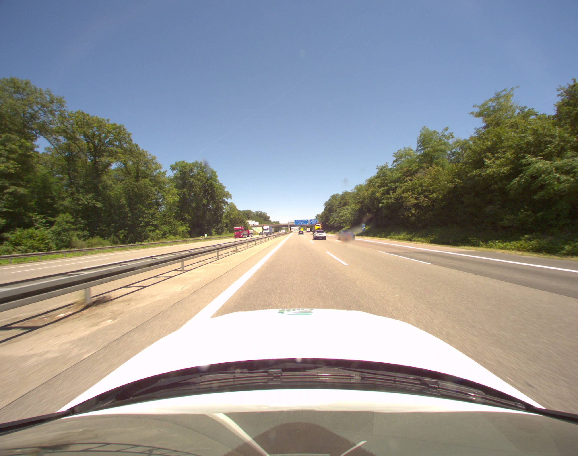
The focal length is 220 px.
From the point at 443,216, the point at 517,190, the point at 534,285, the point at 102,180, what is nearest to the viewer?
the point at 534,285

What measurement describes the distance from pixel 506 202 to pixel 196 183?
73.8m

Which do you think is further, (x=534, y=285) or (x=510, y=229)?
(x=510, y=229)

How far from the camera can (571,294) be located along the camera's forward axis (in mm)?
4962

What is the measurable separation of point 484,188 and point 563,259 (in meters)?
14.1

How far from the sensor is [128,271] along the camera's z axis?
5.54 metres

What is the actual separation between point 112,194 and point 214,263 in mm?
56967

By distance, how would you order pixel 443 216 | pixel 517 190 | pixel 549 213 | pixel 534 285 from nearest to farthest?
pixel 534 285 < pixel 549 213 < pixel 517 190 < pixel 443 216

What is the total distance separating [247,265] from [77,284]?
5.95 meters

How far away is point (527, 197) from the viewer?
55.6 ft

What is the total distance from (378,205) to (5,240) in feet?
210

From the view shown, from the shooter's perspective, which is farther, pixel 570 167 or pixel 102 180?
pixel 102 180

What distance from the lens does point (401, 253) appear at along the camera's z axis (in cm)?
1353

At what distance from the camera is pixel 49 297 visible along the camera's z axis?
368cm

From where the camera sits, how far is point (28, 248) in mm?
29541

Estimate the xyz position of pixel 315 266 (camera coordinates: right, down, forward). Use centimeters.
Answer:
(97, 166, 914)

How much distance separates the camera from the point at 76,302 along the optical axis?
4703 mm

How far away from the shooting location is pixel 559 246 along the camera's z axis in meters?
12.3

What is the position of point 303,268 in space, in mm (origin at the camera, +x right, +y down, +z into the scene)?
(432, 1665, 8677)

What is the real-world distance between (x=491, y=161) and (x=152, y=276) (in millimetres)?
24737

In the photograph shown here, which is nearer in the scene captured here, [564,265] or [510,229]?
[564,265]

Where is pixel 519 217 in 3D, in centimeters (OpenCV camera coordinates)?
(1652, -67, 1580)

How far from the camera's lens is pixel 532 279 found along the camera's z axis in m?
6.54
